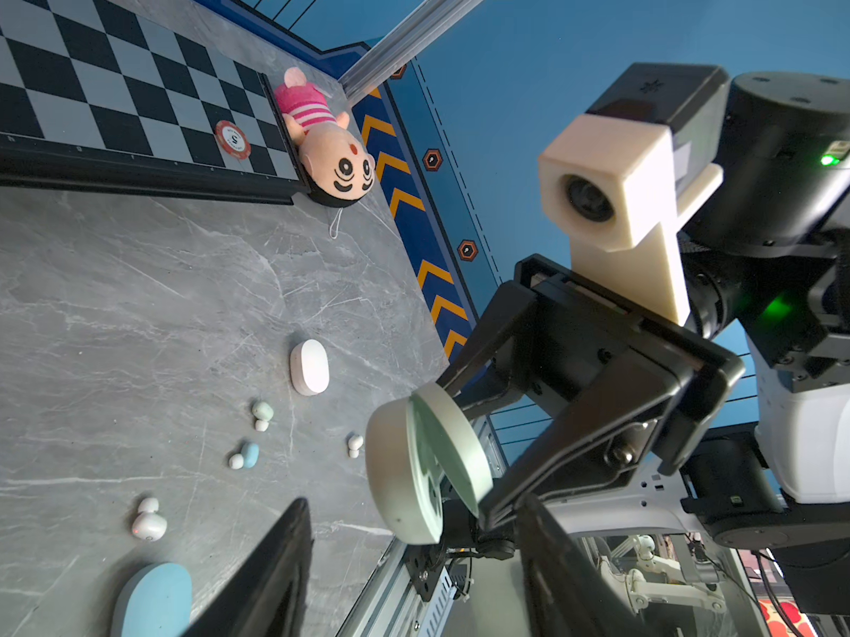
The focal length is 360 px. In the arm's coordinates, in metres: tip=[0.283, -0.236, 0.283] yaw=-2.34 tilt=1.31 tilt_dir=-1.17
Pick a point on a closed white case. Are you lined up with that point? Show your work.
Closed white case: pixel (309, 367)
Where the gripper would land, going straight down: (40, 565)
Gap right in the image ≈ 0.146 m
Gap up in the image ≈ 0.181 m
Image right, in the arm's axes = (cos(yaw), sin(yaw)) = (cos(-2.34), sin(-2.34)) = (-0.696, -0.718)
Image up, in the arm's axes = (-sin(yaw), cos(yaw)) = (0.718, -0.696)
Move = gap right * image right + gap up * image up = 0.146 * (-0.696, -0.718) + 0.181 * (0.718, -0.696) = (0.028, -0.231) m
Goal = tip + move = (0.283, -0.236) + (0.028, -0.231) = (0.311, -0.467) m
Distance to move = sqrt(0.028^2 + (-0.231)^2) = 0.233 m
Lined up (within 0.02 m)? 0.233 >= 0.02, so no
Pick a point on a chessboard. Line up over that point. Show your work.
Chessboard: pixel (84, 83)
Where the gripper would land, going straight down: (40, 565)
Gap right in the image ≈ -0.128 m (measured in the arm's xy plane; from this camera angle, the point appears right of the landing spot)
Gap up in the image ≈ 0.293 m
Image right, in the arm's axes = (cos(yaw), sin(yaw)) = (cos(-2.34), sin(-2.34)) = (-0.696, -0.718)
Image up, in the arm's axes = (-sin(yaw), cos(yaw)) = (0.718, -0.696)
Move = gap right * image right + gap up * image up = -0.128 * (-0.696, -0.718) + 0.293 * (0.718, -0.696) = (0.299, -0.112) m
Goal = tip + move = (0.283, -0.236) + (0.299, -0.112) = (0.582, -0.348) m
Distance to move = sqrt(0.299^2 + (-0.112)^2) = 0.319 m
Lined up before moving (within 0.02 m)? 0.319 >= 0.02, so no
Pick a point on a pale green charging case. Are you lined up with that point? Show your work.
Pale green charging case: pixel (410, 468)
Where the gripper would land, going straight down: (40, 565)
Gap right in the image ≈ 0.011 m
Gap up in the image ≈ 0.015 m
Image right, in the arm's axes = (cos(yaw), sin(yaw)) = (cos(-2.34), sin(-2.34)) = (-0.696, -0.718)
Image up, in the arm's axes = (-sin(yaw), cos(yaw)) = (0.718, -0.696)
Move = gap right * image right + gap up * image up = 0.011 * (-0.696, -0.718) + 0.015 * (0.718, -0.696) = (0.003, -0.018) m
Goal = tip + move = (0.283, -0.236) + (0.003, -0.018) = (0.286, -0.254) m
Distance to move = sqrt(0.003^2 + (-0.018)^2) = 0.018 m
Lined up (within 0.02 m)? 0.018 < 0.02, so yes
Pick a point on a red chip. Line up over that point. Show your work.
Red chip: pixel (232, 138)
Where the gripper would land, going straight down: (40, 565)
Gap right in the image ≈ -0.023 m (measured in the arm's xy plane; from this camera angle, the point appears right of the landing spot)
Gap up in the image ≈ 0.363 m
Image right, in the arm's axes = (cos(yaw), sin(yaw)) = (cos(-2.34), sin(-2.34)) = (-0.696, -0.718)
Image up, in the arm's axes = (-sin(yaw), cos(yaw)) = (0.718, -0.696)
Move = gap right * image right + gap up * image up = -0.023 * (-0.696, -0.718) + 0.363 * (0.718, -0.696) = (0.277, -0.236) m
Goal = tip + move = (0.283, -0.236) + (0.277, -0.236) = (0.560, -0.472) m
Distance to move = sqrt(0.277^2 + (-0.236)^2) = 0.364 m
Lined up before moving (within 0.02 m)? 0.364 >= 0.02, so no
